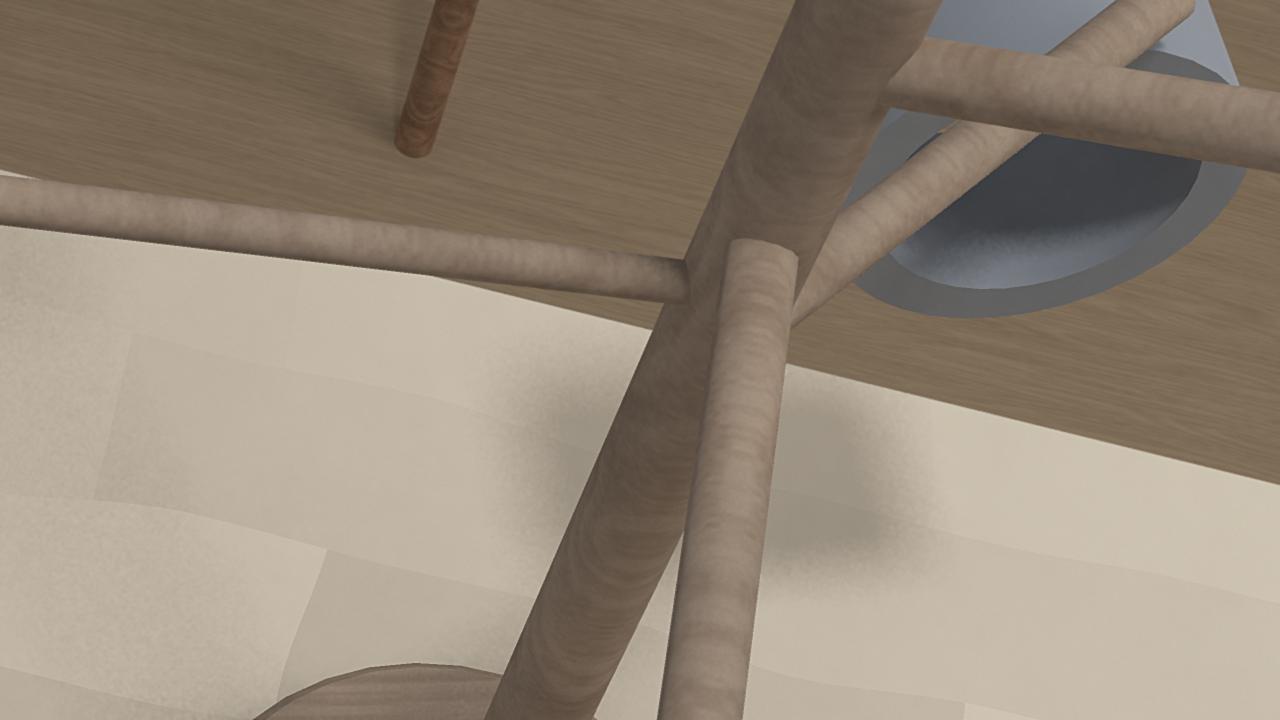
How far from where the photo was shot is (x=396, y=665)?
83.0cm

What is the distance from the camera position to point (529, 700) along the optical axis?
0.69 m

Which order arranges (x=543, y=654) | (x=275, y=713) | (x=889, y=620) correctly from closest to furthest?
1. (x=543, y=654)
2. (x=275, y=713)
3. (x=889, y=620)

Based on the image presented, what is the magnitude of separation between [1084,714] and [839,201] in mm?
372

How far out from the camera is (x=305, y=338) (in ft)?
2.95

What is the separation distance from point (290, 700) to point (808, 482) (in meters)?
0.18

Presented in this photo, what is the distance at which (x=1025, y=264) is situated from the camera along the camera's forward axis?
2.466ft

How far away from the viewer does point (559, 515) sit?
2.907ft

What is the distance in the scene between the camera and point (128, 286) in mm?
895

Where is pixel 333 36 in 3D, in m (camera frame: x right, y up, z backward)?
(-0.220, 0.233, -2.251)

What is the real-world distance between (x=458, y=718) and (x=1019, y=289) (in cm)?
19.2

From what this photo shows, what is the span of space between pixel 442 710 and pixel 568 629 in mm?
164

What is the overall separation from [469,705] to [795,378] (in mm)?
168

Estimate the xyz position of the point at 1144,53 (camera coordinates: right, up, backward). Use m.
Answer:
(0.110, 0.067, -0.681)

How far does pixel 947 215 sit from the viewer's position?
29.78 inches

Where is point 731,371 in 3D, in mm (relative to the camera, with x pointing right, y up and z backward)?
(16, -2, -539)

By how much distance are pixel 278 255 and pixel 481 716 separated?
298mm

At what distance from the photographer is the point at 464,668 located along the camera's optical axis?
834 mm

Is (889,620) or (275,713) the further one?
(889,620)

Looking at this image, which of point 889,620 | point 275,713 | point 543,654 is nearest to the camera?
point 543,654

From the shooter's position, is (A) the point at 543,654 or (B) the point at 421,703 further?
(B) the point at 421,703

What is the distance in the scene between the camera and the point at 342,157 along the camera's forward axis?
2187mm
